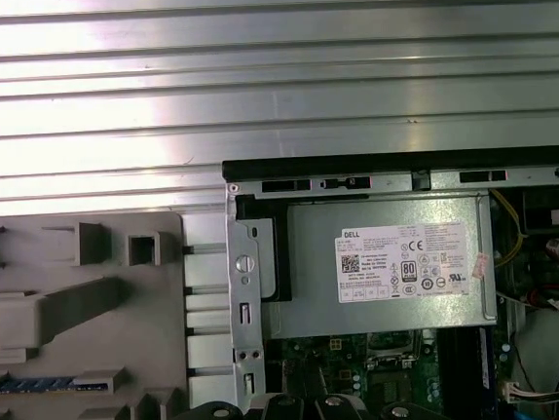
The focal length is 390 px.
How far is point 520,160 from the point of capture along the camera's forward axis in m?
0.217

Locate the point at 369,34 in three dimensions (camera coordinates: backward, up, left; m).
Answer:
(-0.397, 0.178, -0.091)

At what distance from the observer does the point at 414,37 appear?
0.398 metres

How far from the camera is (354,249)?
223 millimetres

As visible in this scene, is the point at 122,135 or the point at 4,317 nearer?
the point at 4,317

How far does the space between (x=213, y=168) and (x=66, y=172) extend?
0.147 meters

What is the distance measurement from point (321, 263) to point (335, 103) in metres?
0.221

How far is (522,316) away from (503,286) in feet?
0.119

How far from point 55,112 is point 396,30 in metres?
0.353

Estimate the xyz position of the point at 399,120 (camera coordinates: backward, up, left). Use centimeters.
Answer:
(-39.2, 9.0, -12.1)

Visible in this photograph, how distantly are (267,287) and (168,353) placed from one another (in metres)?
0.209

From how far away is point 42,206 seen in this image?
0.379 metres

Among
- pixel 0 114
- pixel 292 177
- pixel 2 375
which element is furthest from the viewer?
pixel 0 114

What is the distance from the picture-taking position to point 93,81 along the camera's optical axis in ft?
1.274

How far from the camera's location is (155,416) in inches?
13.55

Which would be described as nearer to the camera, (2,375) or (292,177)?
(292,177)

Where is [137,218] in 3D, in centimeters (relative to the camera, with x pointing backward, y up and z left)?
(-37.4, -0.9, 13.8)

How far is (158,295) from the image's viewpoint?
0.369m

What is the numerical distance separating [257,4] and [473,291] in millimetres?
337

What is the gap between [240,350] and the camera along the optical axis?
204 millimetres

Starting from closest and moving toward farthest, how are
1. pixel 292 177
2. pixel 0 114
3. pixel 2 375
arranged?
pixel 292 177 < pixel 2 375 < pixel 0 114

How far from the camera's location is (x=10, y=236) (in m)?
0.371

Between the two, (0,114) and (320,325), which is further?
(0,114)
